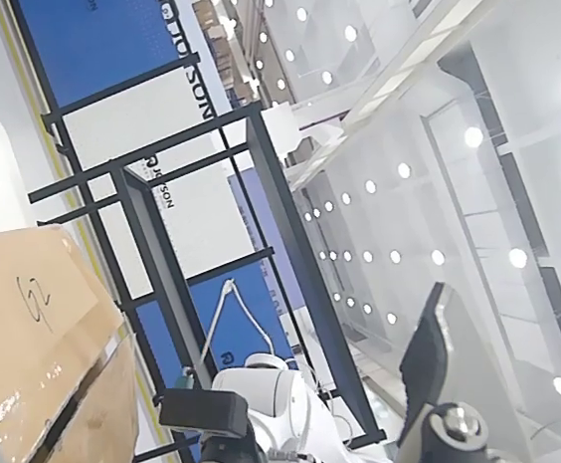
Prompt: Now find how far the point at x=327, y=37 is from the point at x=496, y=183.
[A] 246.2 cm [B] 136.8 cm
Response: [A] 246.2 cm

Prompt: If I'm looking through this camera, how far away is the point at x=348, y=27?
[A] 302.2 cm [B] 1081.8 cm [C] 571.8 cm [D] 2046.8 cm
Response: [C] 571.8 cm

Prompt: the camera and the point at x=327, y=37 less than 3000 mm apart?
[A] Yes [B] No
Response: [B] No

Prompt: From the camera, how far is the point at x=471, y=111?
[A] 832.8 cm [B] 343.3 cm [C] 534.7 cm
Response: [C] 534.7 cm

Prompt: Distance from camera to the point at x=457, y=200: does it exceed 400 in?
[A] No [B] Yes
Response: [A] No

